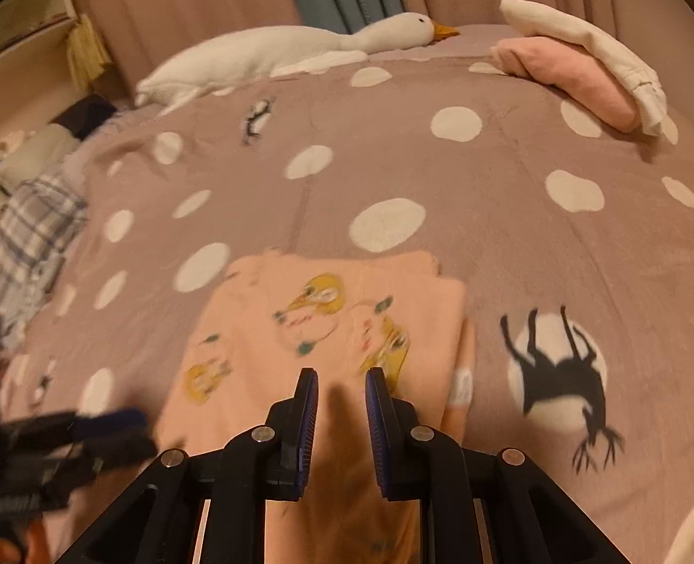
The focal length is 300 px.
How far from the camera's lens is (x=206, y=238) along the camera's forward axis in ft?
1.116

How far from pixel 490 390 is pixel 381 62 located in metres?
0.533

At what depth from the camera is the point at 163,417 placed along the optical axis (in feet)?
0.554

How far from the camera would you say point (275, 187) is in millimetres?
371

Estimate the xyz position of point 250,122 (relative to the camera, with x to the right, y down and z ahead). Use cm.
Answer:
(-16.5, -28.0, 45.8)

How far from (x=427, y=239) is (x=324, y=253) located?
8.6 centimetres

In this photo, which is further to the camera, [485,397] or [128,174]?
[128,174]

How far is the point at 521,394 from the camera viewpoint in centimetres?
13.6

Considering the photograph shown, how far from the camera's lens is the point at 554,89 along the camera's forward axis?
0.291 metres

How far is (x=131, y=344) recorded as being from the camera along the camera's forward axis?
250mm

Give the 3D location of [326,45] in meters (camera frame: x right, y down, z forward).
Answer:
(-0.046, -0.582, 0.576)

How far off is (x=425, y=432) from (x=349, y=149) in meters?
0.362

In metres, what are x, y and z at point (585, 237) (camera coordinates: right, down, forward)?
(0.193, -0.039, 0.188)

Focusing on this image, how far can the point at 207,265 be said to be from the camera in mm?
300

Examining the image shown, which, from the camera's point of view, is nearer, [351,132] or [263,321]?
[263,321]

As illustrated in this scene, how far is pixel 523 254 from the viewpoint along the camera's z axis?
0.642ft

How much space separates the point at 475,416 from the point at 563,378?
0.058 meters

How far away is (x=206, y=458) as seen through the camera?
0.066m

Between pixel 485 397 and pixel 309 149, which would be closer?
pixel 485 397

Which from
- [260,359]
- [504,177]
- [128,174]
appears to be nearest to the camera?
[260,359]

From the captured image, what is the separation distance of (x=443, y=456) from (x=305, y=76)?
1.958ft

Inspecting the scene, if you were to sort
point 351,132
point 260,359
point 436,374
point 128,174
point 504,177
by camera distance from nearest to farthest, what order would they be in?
1. point 436,374
2. point 260,359
3. point 504,177
4. point 351,132
5. point 128,174

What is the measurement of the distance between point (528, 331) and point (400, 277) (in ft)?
0.282
